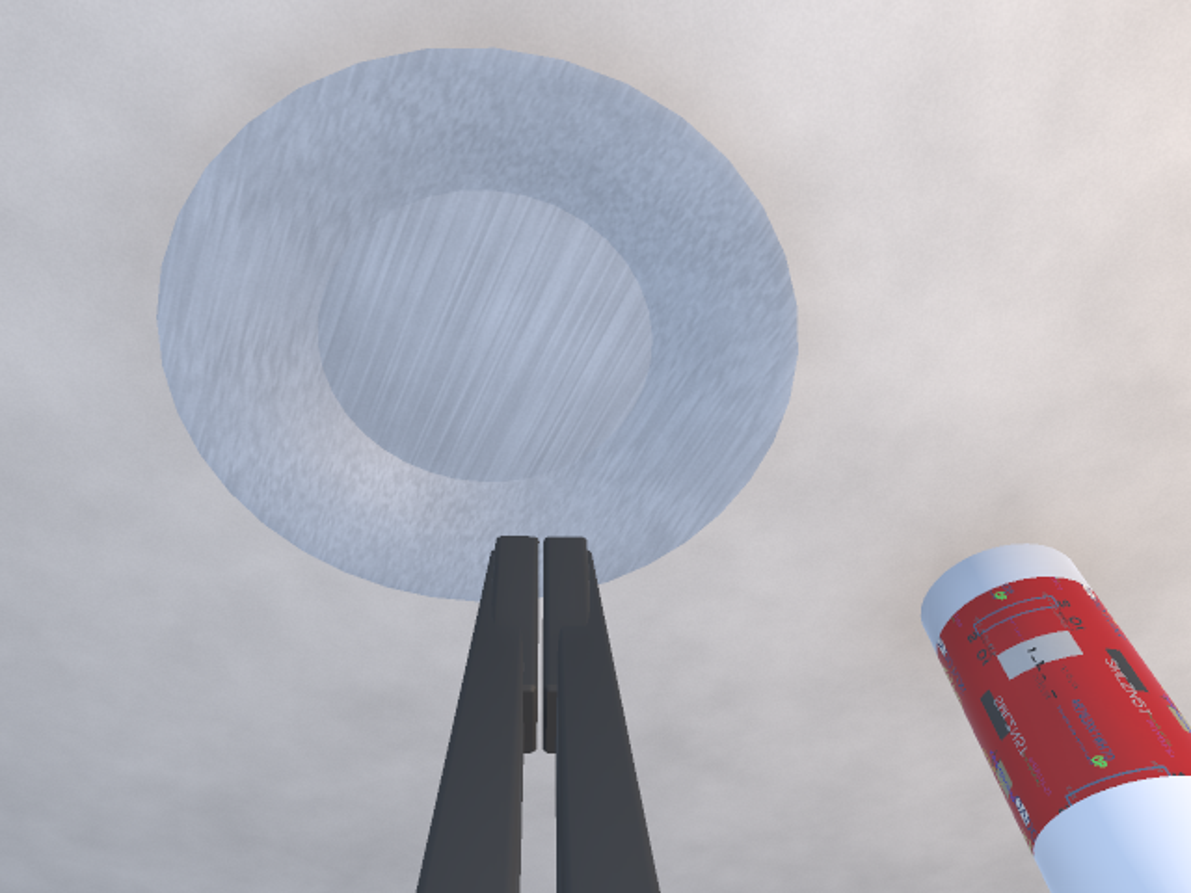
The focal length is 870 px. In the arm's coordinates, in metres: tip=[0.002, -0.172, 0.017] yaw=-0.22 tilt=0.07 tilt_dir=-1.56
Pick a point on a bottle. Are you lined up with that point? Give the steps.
Bottle: at (1087, 735)
Spot straight below the gripper: (536, 258)
Gap right in the picture ≈ 0.142 m
Gap up in the picture ≈ -0.104 m
Picture right, in the arm's axes = (cos(yaw), sin(yaw)) = (cos(-0.22), sin(-0.22)) = (0.976, -0.218)
Picture up, in the arm's axes = (-sin(yaw), cos(yaw)) = (0.218, 0.976)
Move = gap right × picture right + gap up × picture up = 0.142 × (0.976, -0.218) + (-0.104) × (0.218, 0.976) = (0.116, -0.132) m
Goal = tip + move = (0.002, -0.172) + (0.116, -0.132) = (0.118, -0.304) m
Length of the move = √(0.116² + (-0.132)²) = 0.176 m
Lined up (within 0.02 m)? 0.176 ≥ 0.02, so no
